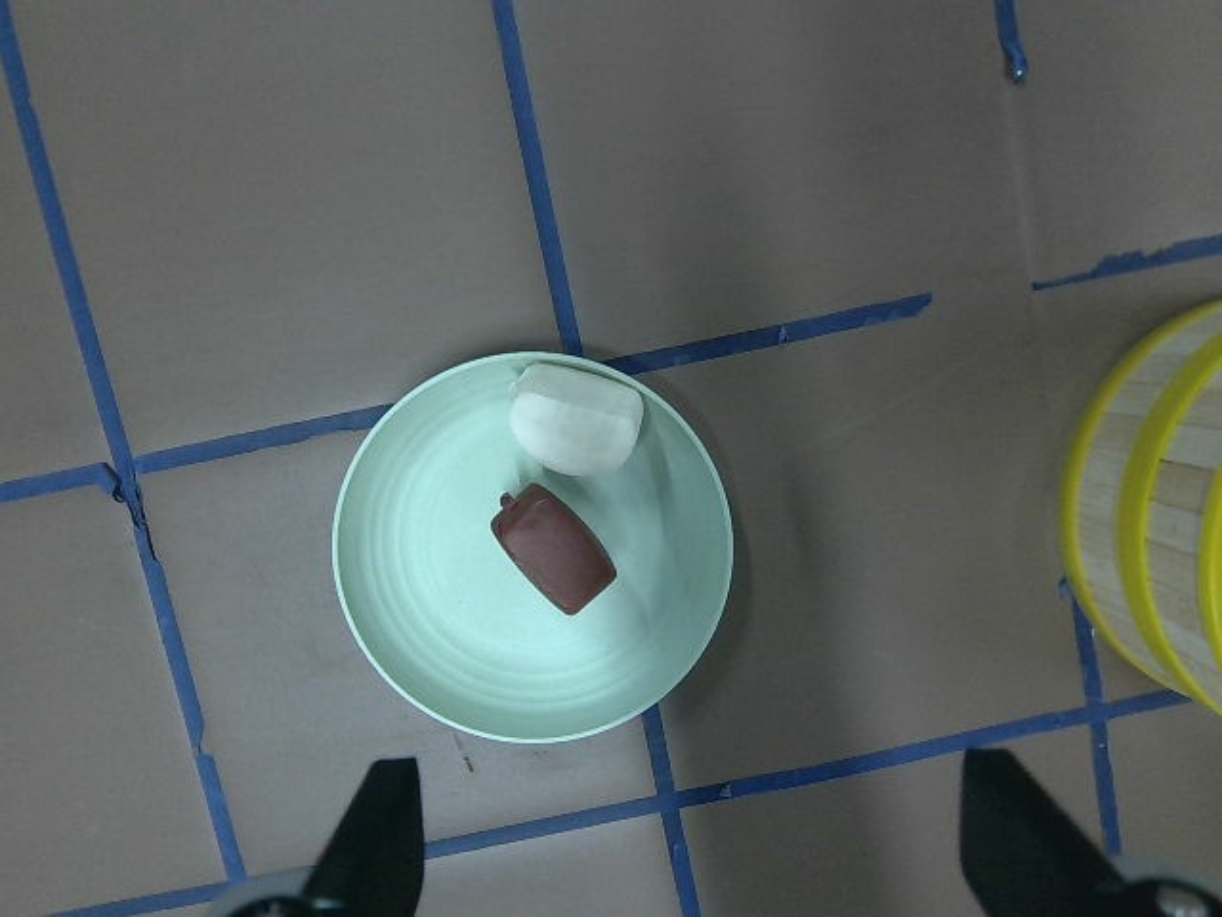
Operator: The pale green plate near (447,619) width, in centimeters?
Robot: 19.9 centimeters.
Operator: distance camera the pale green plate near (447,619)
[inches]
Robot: 18.4 inches.
